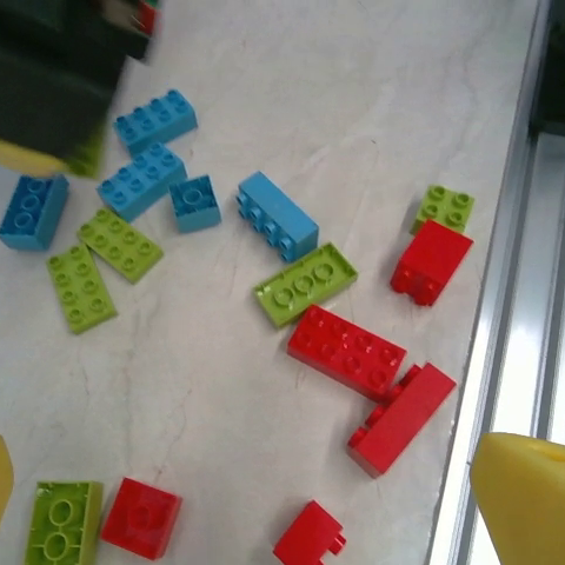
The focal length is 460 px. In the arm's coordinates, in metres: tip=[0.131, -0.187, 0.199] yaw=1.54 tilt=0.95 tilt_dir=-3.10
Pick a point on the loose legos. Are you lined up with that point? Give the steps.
Loose legos: at (273, 218)
Where the gripper would land if lowered straight down: (273, 505)
Error right in the image ≈ 0.008 m
Error up in the image ≈ 0.170 m
Image right, in the arm's axes = (cos(yaw), sin(yaw)) = (cos(1.54), sin(1.54)) = (0.031, 1.000)
Image up, in the arm's axes = (-sin(yaw), cos(yaw)) = (-1.000, 0.031)
Move = error right * image right + error up * image up = 0.008 * (0.031, 1.000) + 0.170 * (-1.000, 0.031) = (-0.170, 0.013) m
Target = tip + move = (0.131, -0.187) + (-0.170, 0.013) = (-0.039, -0.174) m
Distance to move = sqrt((-0.170)^2 + 0.013^2) = 0.170 m
Lined up (within 0.02 m)? 0.170 >= 0.02, so no
